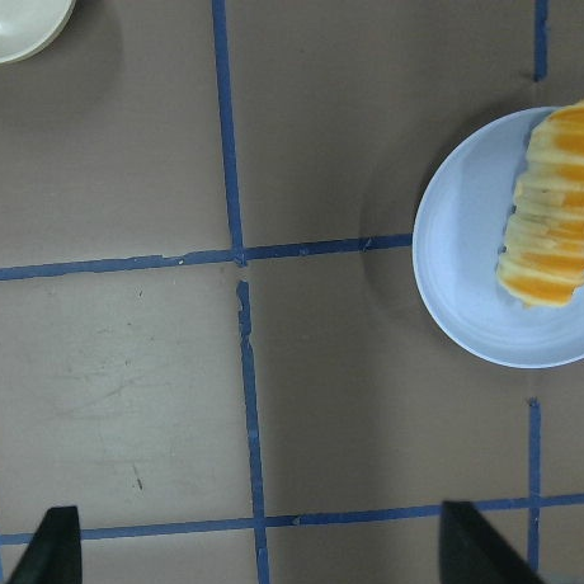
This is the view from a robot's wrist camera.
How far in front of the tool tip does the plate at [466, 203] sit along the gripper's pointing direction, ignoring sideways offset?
0.322 m
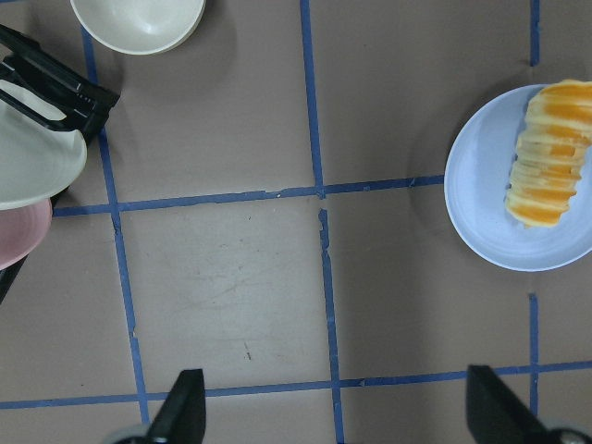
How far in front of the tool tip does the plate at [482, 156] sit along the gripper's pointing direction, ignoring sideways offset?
0.330 m
